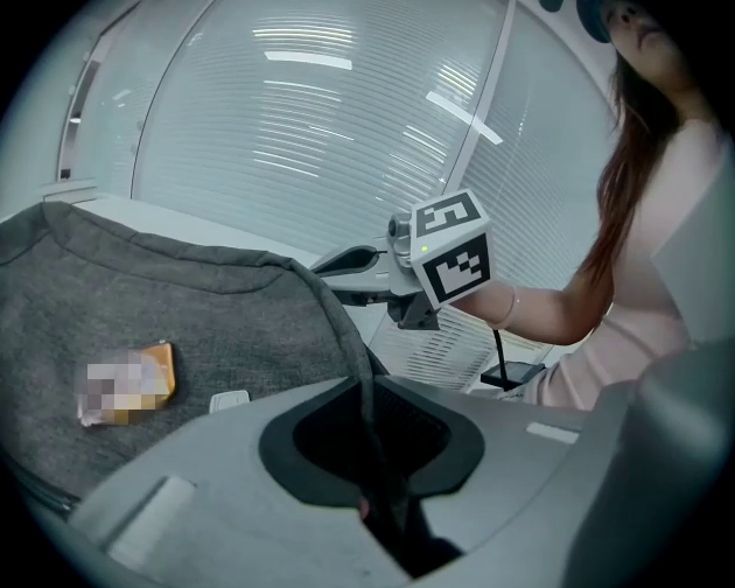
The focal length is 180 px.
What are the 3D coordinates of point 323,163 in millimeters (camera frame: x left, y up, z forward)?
(111, 335, 383)

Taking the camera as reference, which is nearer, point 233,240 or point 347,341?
point 347,341

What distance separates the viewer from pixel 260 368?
3.97 inches

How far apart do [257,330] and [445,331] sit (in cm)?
64.9

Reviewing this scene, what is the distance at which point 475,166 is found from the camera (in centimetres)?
39.4

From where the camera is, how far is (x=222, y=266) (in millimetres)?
149

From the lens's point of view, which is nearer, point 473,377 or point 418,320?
point 418,320

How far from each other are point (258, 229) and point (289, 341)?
461 mm

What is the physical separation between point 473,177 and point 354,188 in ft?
1.134

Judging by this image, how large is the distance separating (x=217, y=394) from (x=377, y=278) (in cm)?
16.0

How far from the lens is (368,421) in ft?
0.322

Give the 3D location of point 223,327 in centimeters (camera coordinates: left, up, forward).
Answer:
(10.8, -2.5, 10.8)

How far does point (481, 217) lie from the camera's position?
103 mm

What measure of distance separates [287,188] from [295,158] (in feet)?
0.274

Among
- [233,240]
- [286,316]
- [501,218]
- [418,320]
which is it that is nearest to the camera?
[286,316]

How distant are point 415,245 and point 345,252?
0.097 meters

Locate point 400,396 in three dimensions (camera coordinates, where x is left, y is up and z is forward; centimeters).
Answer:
(-1.7, -5.1, 8.0)

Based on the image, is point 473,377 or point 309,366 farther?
point 473,377

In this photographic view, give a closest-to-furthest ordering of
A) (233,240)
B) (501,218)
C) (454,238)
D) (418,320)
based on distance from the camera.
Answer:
1. (454,238)
2. (418,320)
3. (233,240)
4. (501,218)

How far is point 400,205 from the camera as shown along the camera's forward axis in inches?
17.50

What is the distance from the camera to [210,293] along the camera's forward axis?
0.125 meters

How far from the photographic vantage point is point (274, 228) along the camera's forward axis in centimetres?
44.1

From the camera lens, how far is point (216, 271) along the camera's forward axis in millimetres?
143
